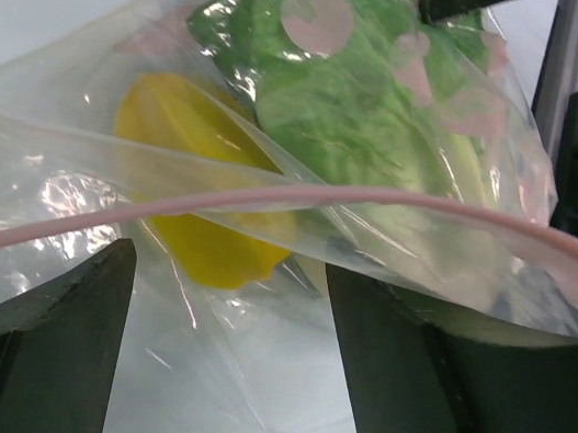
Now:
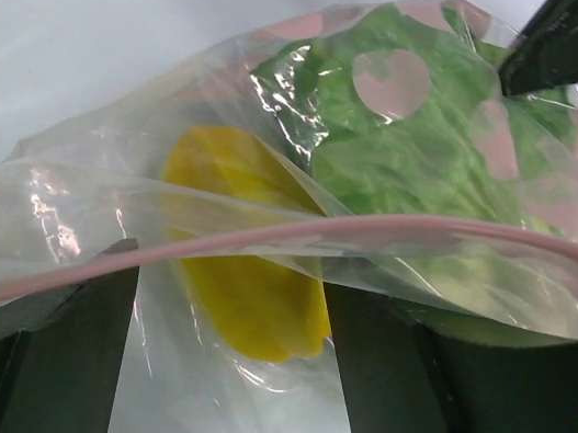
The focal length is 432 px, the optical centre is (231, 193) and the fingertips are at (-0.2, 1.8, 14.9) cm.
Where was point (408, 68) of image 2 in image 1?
[332, 10]
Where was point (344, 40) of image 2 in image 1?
out of view
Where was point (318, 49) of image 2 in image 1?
out of view
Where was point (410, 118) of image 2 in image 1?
[339, 53]
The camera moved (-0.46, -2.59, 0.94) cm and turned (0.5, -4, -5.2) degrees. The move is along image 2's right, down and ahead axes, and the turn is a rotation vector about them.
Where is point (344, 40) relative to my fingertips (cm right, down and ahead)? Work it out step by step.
In image 1: out of view, so can't triangulate
Depth by eye: about 16.4 cm
Right of the camera = (x - centre x) * depth / focal length = (344 - 231) * 16.4 / 432 = 4.3 cm
Down from the camera = (y - centre y) * depth / focal length = (40 - 193) * 16.4 / 432 = -5.8 cm
From the fingertips = (right, down, depth) - fingertips = (4.3, -5.8, 16.4) - (-0.2, 1.8, 14.9) = (4.5, -7.6, 1.5) cm
Between the fingers? no
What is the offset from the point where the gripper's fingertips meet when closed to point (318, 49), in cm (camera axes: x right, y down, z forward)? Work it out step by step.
In image 1: out of view, so can't triangulate
Depth by eye: about 16.3 cm
Right of the camera = (x - centre x) * depth / focal length = (318 - 231) * 16.3 / 432 = 3.3 cm
Down from the camera = (y - centre y) * depth / focal length = (49 - 193) * 16.3 / 432 = -5.4 cm
From the fingertips = (right, down, depth) - fingertips = (3.3, -5.4, 16.3) - (-0.2, 1.8, 14.9) = (3.5, -7.2, 1.4) cm
Between the fingers? no
